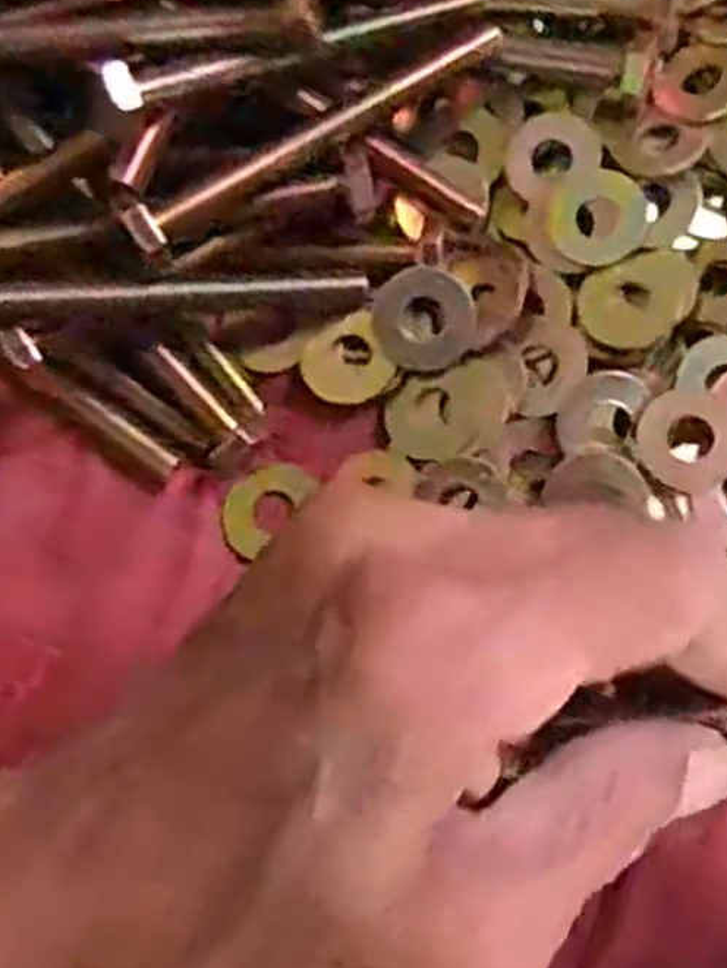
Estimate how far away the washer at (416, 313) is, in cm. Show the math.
Endpoints: (422, 264), (422, 375)
True size ≈ 2.7 cm
Apparent size = 375 - 264 = 111 px
Focal length ≈ 1160 px
Distance from the camera = focal length × true size / apparent size = 1160 × 2.7 / 111 = 28.2 cm
